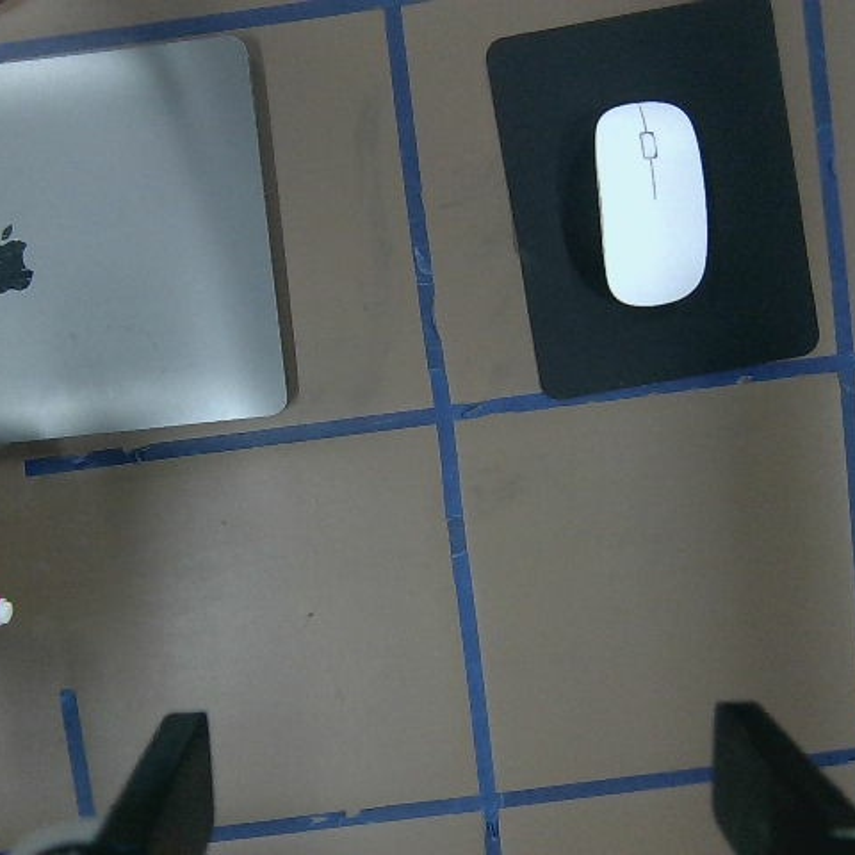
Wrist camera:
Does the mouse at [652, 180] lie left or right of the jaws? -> That's right.
